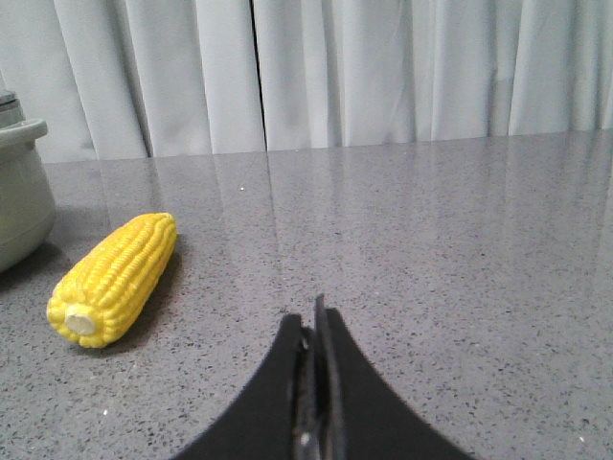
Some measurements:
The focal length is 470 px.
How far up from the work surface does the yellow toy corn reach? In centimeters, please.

Roughly 4.8 cm.

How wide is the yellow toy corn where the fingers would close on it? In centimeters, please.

Roughly 5.0 cm.

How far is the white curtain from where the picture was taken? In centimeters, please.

Roughly 73.5 cm.

